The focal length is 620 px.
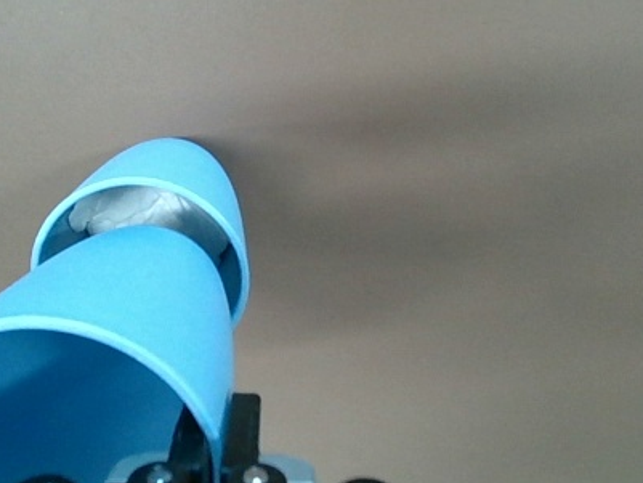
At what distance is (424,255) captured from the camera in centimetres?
34.6

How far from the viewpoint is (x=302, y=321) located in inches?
13.93

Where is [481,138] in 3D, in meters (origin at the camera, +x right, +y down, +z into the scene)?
(0.082, -0.053, 0.324)

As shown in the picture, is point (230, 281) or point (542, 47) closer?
point (230, 281)

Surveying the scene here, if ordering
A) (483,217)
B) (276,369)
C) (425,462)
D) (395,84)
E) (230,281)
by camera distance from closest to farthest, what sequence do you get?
(230,281) → (395,84) → (483,217) → (276,369) → (425,462)

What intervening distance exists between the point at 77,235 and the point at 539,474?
12.79 inches

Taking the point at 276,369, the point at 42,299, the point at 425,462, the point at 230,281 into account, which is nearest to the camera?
the point at 42,299

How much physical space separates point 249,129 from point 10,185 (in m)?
0.128

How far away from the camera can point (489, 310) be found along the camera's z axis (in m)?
0.363

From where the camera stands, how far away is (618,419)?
39.9 centimetres

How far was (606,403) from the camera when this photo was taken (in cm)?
39.4

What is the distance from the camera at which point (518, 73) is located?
1.030 feet

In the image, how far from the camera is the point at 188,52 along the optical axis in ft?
0.964

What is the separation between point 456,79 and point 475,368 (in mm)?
169

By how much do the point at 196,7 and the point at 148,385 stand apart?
17.8 cm

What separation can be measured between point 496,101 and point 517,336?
0.137m

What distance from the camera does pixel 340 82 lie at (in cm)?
30.7

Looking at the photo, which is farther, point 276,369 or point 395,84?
point 276,369

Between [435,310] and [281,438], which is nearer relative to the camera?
[435,310]

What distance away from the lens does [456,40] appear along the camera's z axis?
305 mm

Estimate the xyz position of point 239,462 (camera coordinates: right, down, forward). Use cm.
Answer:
(-1.7, 4.4, 12.6)

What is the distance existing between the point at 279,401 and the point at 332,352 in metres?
0.045

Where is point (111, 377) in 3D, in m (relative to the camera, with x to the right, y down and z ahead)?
(-0.071, 0.046, 0.207)
